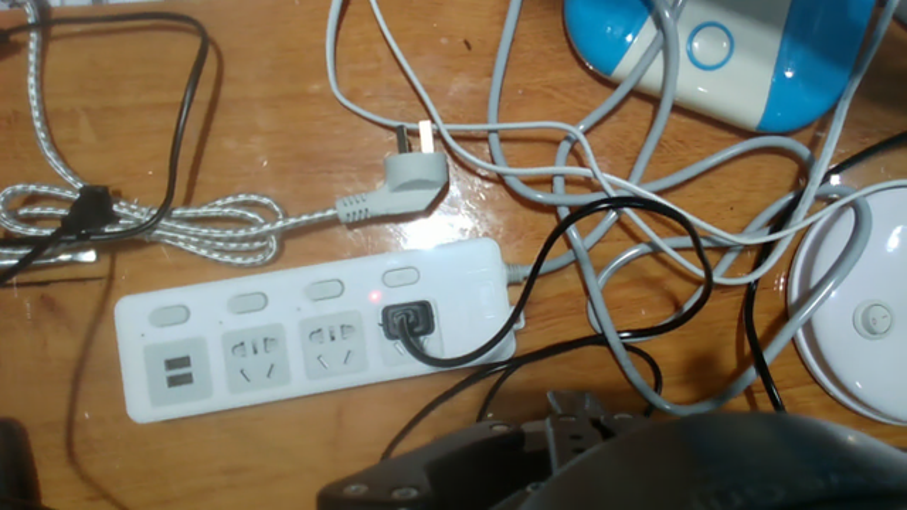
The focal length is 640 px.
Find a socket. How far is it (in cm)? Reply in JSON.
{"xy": [335, 354], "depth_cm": 35.0}
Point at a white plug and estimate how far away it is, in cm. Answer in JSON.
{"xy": [417, 177], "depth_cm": 35.5}
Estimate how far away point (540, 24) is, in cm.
39.5
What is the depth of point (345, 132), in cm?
38.9
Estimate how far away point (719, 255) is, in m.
0.386
